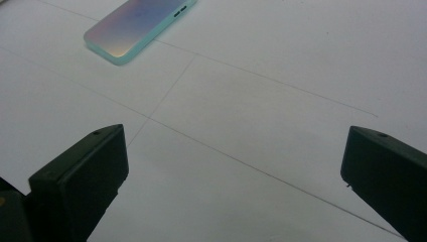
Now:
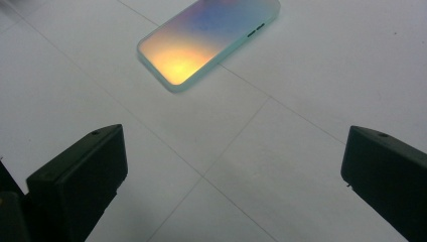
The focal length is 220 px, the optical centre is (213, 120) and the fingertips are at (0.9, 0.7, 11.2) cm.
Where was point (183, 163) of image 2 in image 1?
[132, 112]
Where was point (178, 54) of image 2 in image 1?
[119, 37]
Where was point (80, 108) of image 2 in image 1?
[37, 91]
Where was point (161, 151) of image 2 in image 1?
[113, 108]
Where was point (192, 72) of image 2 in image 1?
[132, 45]
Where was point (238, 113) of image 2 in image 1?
[173, 69]
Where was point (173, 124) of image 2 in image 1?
[121, 87]
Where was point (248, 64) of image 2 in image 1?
[177, 35]
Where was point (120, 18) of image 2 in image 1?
[65, 20]
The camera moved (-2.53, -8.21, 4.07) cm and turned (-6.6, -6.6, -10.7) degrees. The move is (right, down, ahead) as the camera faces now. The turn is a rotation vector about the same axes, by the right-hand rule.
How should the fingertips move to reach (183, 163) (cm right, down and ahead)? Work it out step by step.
In image 1: (132, 112)
Lens distortion: small
Without the rotation = (132, 112) rotated by (6.6, 6.6, 10.7) degrees = (164, 75)
Shift in y = 75 - 163 = -88 px
Pixels from centre = 75 - 120 = -45 px
Depth = (focal length * move down - pixels from centre * move ahead) / shift = (220 * (-8.21) - (-45) * 4.07) / (-88) = (-1806.2 - (-183.15)) / (-88) = -1623.05 / (-88) = 18.4 cm
Right of the camera = (x - centre x) * depth / focal length = (183 - 213) * 18.4 / 220 = -2.5 cm
Down from the camera = (y - centre y) * depth / focal length = (163 - 120) * 18.4 / 220 = 3.6 cm
From the fingertips = (right, down, depth) - fingertips = (-2.5, 3.6, 18.4) - (0.9, 0.7, 11.2) = (-3.4, 2.9, 7.2) cm
Between the fingers? no
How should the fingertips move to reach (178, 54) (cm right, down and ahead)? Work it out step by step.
In image 1: (119, 37)
Lens distortion: small
Without the rotation = (119, 37) rotated by (6.6, 6.6, 10.7) degrees = (163, -4)
Shift in y = -4 - 54 = -58 px
Pixels from centre = -4 - 120 = -124 px
Depth = (focal length * move down - pixels from centre * move ahead) / shift = (220 * (-8.21) - (-124) * 4.07) / (-58) = (-1806.2 - (-504.68)) / (-58) = -1301.52 / (-58) = 22.4 cm
Right of the camera = (x - centre x) * depth / focal length = (178 - 213) * 22.4 / 220 = -3.6 cm
Down from the camera = (y - centre y) * depth / focal length = (54 - 120) * 22.4 / 220 = -6.7 cm
From the fingertips = (right, down, depth) - fingertips = (-3.6, -6.7, 22.4) - (0.9, 0.7, 11.2) = (-4.5, -7.4, 11.2) cm
Between the fingers? no
